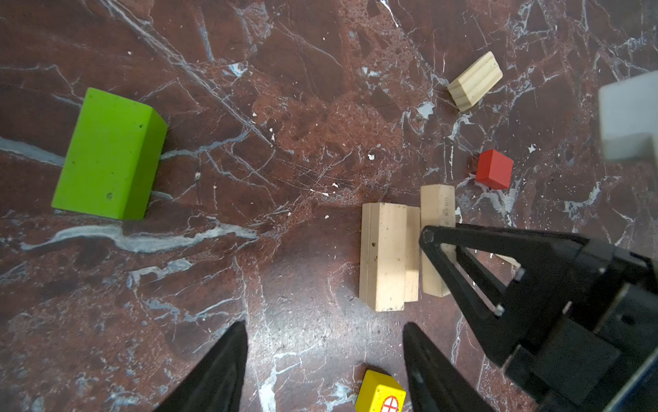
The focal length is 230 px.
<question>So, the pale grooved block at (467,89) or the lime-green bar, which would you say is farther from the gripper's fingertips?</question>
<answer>pale grooved block</answer>
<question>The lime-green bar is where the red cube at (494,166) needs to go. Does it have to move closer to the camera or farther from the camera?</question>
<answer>closer</answer>
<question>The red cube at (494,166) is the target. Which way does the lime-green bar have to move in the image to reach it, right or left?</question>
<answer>right</answer>
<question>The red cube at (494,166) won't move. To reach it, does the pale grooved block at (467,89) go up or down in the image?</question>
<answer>down</answer>
